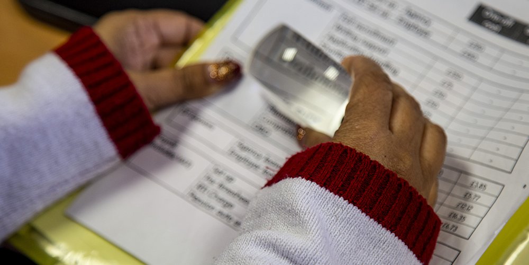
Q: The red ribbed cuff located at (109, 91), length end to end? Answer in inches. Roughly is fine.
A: 3
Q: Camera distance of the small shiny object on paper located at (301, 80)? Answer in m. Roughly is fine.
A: 0.47
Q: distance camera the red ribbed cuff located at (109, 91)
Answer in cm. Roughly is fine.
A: 48
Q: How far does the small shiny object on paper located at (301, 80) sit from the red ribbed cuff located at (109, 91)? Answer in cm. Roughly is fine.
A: 12
